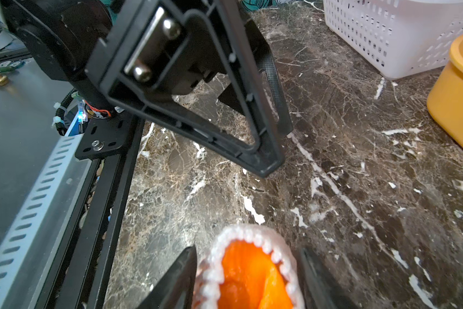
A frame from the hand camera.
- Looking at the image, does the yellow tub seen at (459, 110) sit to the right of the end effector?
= Yes.
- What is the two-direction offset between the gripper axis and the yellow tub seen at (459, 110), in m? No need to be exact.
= 0.20 right, then 0.04 up
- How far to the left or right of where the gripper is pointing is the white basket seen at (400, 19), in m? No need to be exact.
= 0.16 right
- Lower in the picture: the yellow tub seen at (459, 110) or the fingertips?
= The fingertips.
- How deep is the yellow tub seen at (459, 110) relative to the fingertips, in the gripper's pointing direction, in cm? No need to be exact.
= 11
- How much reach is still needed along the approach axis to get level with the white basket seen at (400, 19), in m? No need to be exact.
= 0.17
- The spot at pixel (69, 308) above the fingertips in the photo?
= No.
